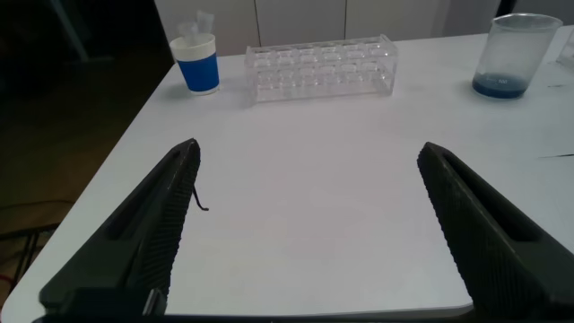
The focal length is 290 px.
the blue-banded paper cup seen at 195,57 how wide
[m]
0.063 meters

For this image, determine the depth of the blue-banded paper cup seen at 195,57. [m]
0.485 meters

